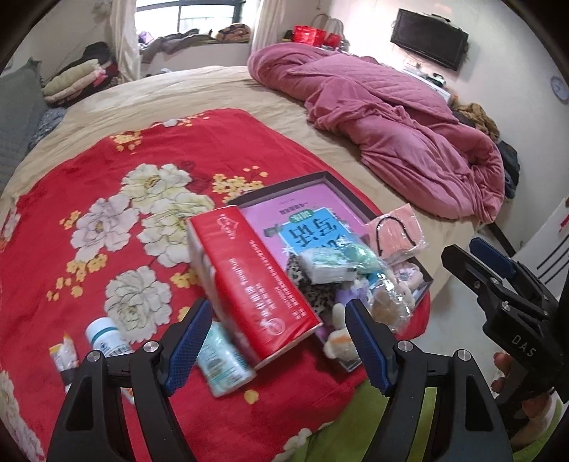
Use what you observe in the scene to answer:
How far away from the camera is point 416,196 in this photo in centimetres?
46.1

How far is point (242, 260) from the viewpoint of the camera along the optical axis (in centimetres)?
22.3

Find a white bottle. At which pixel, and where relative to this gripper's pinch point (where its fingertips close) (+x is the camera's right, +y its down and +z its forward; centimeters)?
(105,338), offset (-20.5, 7.6, 4.7)

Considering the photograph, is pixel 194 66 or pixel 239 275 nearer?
pixel 239 275

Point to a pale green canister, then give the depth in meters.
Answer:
(222,359), 0.194 meters

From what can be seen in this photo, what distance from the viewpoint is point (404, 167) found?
0.453 meters

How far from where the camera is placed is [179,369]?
0.228 feet

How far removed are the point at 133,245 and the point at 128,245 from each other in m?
0.012

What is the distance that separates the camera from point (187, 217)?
13.60 inches

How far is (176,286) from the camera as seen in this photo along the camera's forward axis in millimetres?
271

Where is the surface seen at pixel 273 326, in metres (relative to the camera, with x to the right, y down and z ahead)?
(-0.007, 0.074, 0.187)

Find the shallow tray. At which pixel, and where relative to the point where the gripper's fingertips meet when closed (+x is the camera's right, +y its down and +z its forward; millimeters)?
(341, 185), offset (122, -150, 284)

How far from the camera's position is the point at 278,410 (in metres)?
0.194

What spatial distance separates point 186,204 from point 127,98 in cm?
100.7

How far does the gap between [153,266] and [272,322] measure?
0.202 m

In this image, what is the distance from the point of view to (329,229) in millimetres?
375

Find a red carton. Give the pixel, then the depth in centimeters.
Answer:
[256, 281], 21.2 centimeters

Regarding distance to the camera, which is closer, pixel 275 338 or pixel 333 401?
pixel 275 338

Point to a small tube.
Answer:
(64, 359)

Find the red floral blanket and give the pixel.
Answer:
(107, 199)

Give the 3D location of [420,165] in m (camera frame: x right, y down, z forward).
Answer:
(0.349, -0.193, 0.443)

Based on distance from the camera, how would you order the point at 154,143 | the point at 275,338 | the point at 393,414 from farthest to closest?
the point at 154,143, the point at 275,338, the point at 393,414

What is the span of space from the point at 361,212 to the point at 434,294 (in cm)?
23.8
